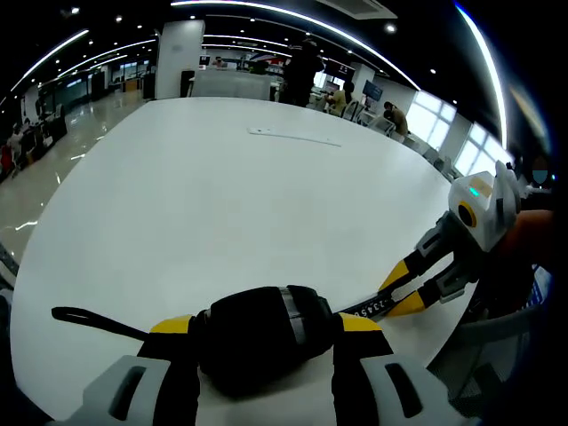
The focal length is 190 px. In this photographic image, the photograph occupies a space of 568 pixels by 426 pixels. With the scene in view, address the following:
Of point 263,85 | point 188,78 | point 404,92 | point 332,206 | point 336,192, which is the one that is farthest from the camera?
point 404,92

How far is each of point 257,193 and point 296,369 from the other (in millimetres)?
230

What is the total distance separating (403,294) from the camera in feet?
0.672

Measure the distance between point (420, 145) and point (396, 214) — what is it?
5579mm

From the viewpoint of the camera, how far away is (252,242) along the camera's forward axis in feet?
0.686

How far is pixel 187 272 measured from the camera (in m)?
0.160

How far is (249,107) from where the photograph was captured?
0.710 metres

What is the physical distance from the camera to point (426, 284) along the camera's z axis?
0.154 metres

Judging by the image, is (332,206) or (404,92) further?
(404,92)

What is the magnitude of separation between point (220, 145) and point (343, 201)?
274 mm

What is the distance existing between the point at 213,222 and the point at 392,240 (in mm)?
282

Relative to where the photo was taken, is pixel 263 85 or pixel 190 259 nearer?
pixel 190 259

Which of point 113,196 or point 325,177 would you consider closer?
point 113,196

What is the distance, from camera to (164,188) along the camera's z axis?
0.236 metres

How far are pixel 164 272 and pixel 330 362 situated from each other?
0.181 m

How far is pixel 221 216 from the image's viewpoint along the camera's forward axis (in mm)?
227

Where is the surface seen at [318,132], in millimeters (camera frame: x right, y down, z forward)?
(127, -292, 632)

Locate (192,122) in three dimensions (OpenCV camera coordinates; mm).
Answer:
(-262, -273, 460)

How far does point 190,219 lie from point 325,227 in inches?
7.08

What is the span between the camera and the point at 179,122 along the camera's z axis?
1.473ft

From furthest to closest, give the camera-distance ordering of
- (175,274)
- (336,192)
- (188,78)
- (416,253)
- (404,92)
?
(404,92) > (188,78) > (336,192) > (416,253) > (175,274)

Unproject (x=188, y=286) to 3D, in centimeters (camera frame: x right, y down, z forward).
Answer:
(-9.0, 6.8, 15.1)

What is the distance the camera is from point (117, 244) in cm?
15.1
